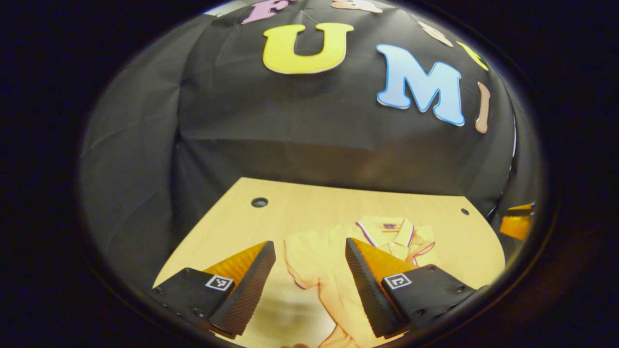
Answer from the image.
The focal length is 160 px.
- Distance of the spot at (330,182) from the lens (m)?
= 0.613
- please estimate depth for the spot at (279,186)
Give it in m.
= 0.569
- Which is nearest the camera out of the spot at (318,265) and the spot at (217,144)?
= spot at (318,265)
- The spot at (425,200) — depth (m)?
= 0.486
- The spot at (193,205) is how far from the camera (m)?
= 0.792
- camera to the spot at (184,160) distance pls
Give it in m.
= 0.678
